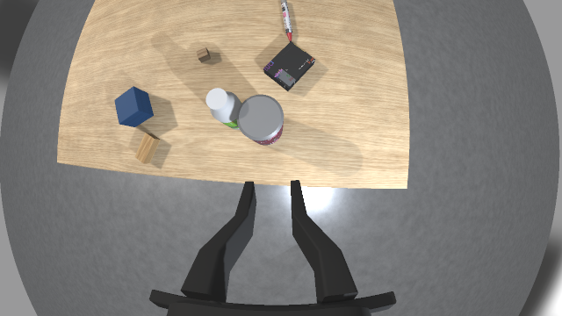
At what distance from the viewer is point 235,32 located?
0.40 metres

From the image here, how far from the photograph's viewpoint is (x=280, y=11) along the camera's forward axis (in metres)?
0.40

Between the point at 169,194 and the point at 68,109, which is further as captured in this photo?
the point at 169,194

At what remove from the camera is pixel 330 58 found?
40.5cm

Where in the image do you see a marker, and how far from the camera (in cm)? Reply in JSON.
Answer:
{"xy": [286, 19], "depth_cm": 39.0}

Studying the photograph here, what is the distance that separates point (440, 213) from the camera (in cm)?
113.0

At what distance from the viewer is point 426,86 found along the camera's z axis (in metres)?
1.12

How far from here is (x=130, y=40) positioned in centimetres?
40.3

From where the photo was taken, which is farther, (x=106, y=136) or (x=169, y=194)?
(x=169, y=194)

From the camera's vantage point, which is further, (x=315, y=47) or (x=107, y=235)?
(x=107, y=235)

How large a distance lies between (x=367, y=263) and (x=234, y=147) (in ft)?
3.86

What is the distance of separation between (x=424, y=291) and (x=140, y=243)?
2.11 metres

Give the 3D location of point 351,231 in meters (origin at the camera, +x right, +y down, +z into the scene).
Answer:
(0.410, 0.425, 1.127)

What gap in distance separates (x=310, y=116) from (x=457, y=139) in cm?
140.2

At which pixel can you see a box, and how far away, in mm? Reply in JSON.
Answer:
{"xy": [289, 66], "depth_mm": 380}

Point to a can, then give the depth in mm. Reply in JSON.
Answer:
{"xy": [261, 118], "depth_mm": 284}

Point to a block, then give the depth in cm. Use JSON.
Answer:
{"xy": [147, 147], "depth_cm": 37.8}

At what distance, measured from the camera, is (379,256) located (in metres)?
1.13

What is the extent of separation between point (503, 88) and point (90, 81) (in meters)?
2.82

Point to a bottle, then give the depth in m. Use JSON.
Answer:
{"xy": [224, 106], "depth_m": 0.267}

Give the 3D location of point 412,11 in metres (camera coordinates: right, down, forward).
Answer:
(1.006, -1.121, 1.122)

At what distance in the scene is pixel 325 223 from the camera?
1126mm
